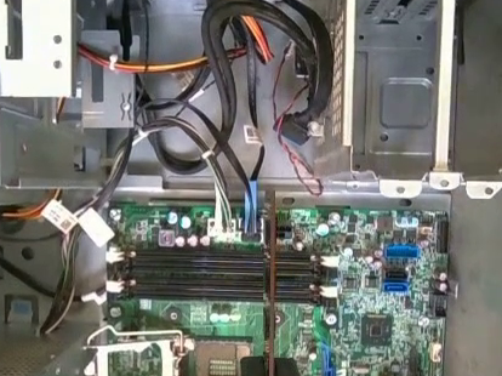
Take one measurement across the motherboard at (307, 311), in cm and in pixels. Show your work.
Real size: about 24.0 cm
Edges: (111, 302), (444, 318)
Size in the image = sqrt((444 - 111)^2 + (318 - 302)^2) = 333 px
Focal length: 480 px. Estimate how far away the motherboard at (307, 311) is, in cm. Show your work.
Depth = focal length * real size / size in the image = 480 * 24.0 / 333 = 34.6 cm
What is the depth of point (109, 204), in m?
0.352
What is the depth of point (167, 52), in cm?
34.5
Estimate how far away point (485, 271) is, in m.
0.288
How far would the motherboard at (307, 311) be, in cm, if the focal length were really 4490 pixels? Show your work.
Depth = focal length * real size / size in the image = 4490 * 24.0 / 333 = 323.6 cm
